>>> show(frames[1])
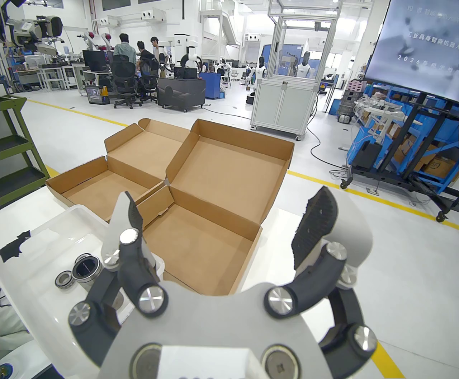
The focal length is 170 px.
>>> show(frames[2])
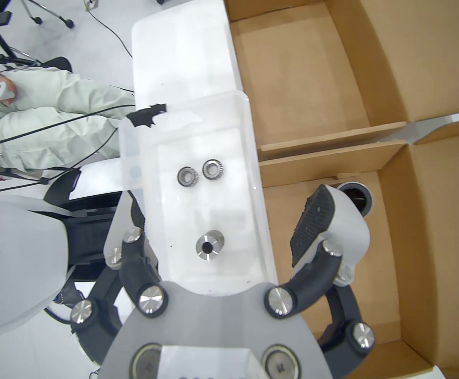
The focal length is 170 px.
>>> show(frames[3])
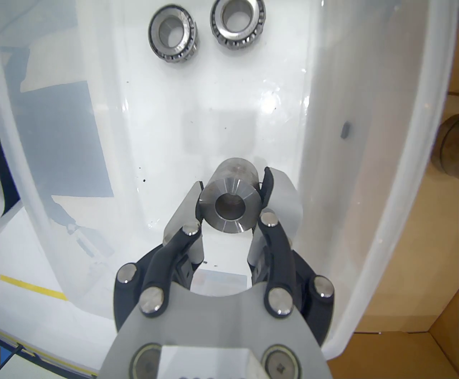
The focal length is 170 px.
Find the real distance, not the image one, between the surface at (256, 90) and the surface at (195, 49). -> A straight line from the surface at (256, 90) to the surface at (195, 49) would be 0.058 m long.
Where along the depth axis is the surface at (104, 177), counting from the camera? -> The camera sees the surface at (104, 177) at a depth of 0.197 m.
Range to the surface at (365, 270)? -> The surface at (365, 270) lies at roughly 0.073 m from the camera.
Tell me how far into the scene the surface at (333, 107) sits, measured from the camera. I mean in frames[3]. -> In camera coordinates, the surface at (333, 107) has a depth of 0.112 m.
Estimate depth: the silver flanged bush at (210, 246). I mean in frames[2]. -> The camera sees the silver flanged bush at (210, 246) at a depth of 0.259 m.
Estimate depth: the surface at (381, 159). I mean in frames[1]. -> The estimated depth of the surface at (381, 159) from the camera is 1.821 m.
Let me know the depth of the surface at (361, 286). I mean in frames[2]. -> Along the camera's viewing axis, the surface at (361, 286) is 0.253 m out.
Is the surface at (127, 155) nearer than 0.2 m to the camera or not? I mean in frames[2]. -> No
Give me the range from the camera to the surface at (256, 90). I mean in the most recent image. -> The range from the camera to the surface at (256, 90) is 0.139 m.
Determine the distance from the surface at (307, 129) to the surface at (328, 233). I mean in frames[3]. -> Measured point to point, the surface at (307, 129) and the surface at (328, 233) are 0.084 m apart.
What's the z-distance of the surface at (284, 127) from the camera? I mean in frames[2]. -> The range from the camera to the surface at (284, 127) is 0.302 m.
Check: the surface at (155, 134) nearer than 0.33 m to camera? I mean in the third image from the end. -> No
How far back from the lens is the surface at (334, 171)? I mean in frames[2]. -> Along the camera's viewing axis, the surface at (334, 171) is 0.262 m out.
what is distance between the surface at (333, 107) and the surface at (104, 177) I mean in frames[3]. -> Measured point to point, the surface at (333, 107) and the surface at (104, 177) are 0.234 m apart.
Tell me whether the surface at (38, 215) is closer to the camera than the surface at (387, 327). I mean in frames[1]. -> Yes
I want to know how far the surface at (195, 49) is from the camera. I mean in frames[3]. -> The range from the camera to the surface at (195, 49) is 0.133 m.
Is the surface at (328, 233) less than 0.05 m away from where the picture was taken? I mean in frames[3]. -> No
